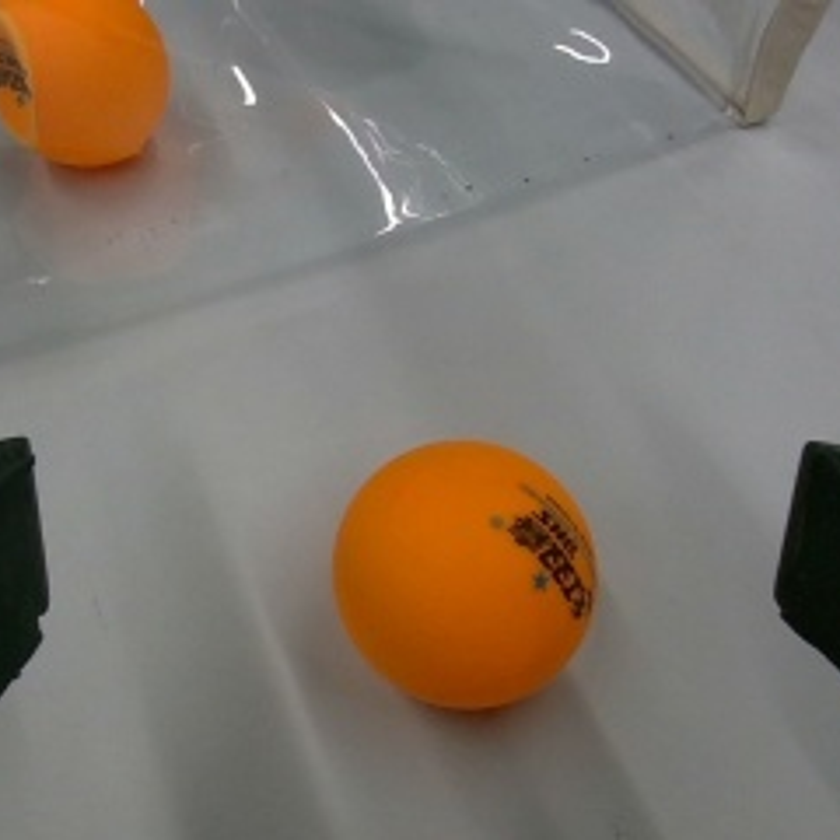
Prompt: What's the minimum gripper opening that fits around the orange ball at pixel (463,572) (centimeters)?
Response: 4 centimeters.

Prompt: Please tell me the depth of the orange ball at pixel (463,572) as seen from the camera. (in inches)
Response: 4 inches.

